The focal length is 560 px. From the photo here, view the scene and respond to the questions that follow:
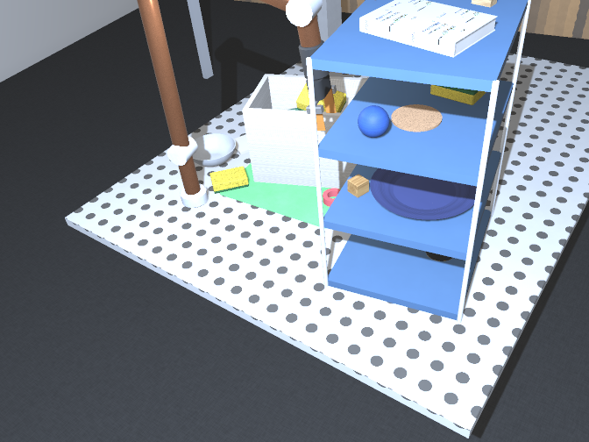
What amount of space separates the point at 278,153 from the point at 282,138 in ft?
0.170

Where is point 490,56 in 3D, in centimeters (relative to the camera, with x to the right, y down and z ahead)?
(29.7, -24.9, 84.2)

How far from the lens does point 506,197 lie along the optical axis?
139.6cm

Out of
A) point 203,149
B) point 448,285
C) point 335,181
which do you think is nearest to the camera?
point 448,285

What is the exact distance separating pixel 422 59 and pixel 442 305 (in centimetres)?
51.2

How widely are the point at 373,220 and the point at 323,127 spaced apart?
0.734 feet

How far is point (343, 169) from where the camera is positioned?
1.442m

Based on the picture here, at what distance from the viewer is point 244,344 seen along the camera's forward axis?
1952mm

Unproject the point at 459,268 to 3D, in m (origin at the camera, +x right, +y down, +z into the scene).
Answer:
(0.357, 0.103, 1.201)

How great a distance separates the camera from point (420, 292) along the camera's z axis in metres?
1.161

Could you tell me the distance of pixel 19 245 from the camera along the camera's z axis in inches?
97.27

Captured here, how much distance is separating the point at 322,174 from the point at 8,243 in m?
1.679

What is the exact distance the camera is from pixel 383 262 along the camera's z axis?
123.7 cm

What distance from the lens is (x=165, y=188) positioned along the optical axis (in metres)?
1.555

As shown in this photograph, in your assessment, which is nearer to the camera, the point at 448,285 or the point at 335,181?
the point at 448,285

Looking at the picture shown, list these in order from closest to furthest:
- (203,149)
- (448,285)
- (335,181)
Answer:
(448,285), (335,181), (203,149)

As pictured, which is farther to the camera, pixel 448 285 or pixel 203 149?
pixel 203 149

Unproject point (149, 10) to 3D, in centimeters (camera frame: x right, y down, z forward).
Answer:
(-29.5, -42.8, 115.7)

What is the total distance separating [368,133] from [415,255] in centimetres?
37.5

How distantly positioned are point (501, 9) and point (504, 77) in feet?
3.178

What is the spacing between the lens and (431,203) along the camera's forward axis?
111.0 cm

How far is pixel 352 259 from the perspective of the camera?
125.4 centimetres
